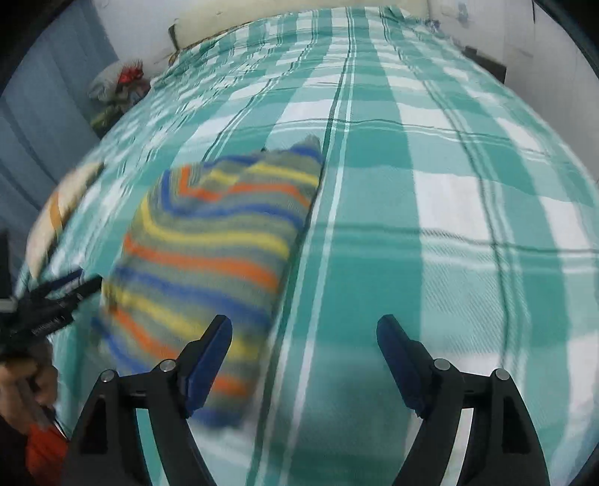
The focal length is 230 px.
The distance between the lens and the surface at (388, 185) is 19.6 cm.
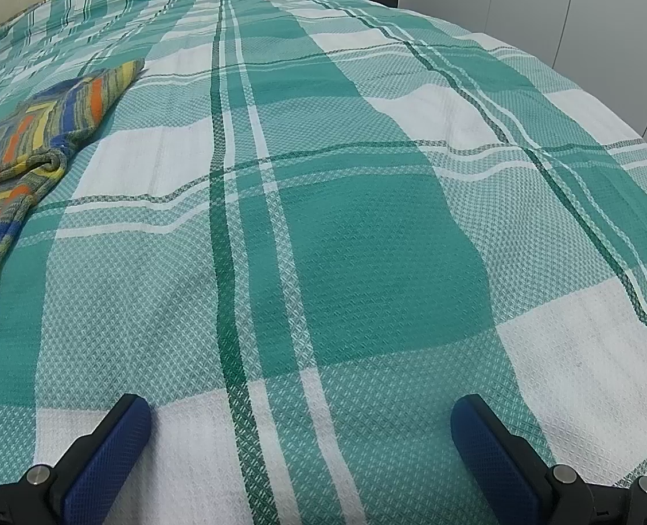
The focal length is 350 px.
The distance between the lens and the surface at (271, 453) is 8.0 cm.
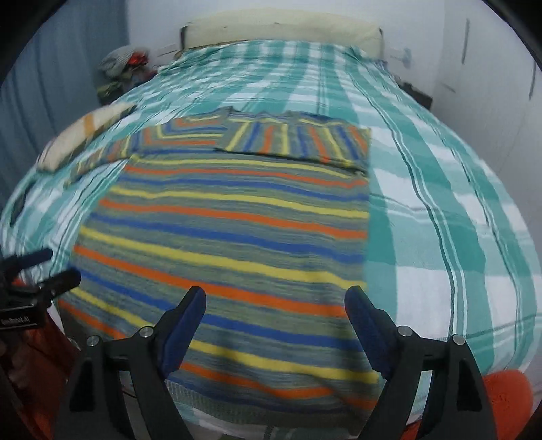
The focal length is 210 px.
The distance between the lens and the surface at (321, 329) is 15.0 cm.
